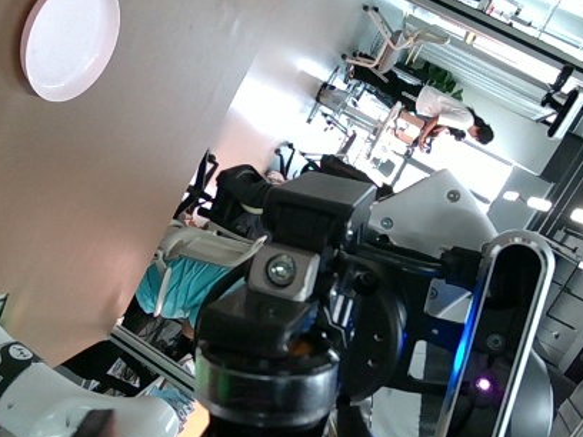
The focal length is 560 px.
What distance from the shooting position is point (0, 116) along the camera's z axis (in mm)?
740

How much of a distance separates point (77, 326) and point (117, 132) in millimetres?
568

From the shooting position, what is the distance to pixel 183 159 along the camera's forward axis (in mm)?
1423

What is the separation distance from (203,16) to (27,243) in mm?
567

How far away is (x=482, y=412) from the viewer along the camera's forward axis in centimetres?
28.8

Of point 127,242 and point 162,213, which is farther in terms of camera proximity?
point 162,213

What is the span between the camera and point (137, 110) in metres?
1.07

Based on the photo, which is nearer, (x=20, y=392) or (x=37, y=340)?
(x=20, y=392)

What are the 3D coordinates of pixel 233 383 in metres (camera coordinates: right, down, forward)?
(-0.020, 0.057, 0.190)

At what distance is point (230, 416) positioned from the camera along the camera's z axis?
19.2 centimetres

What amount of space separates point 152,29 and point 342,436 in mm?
955

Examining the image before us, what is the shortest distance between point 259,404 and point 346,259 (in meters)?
0.08

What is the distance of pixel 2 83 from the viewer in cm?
71.0

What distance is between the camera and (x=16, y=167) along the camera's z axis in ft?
2.70

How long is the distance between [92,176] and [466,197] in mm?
862

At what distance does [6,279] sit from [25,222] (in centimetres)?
11.7

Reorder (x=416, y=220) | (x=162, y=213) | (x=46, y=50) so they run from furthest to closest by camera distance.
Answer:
1. (x=162, y=213)
2. (x=46, y=50)
3. (x=416, y=220)

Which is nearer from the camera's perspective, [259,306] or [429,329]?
[259,306]

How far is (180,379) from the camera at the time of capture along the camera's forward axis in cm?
153.0

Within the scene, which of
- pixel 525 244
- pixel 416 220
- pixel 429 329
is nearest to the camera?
pixel 525 244

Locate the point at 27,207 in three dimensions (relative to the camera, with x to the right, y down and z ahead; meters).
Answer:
(-0.441, -0.018, 0.902)

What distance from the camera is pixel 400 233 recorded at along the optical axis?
336 millimetres

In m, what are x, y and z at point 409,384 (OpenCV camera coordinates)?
(0.067, 0.096, 0.321)
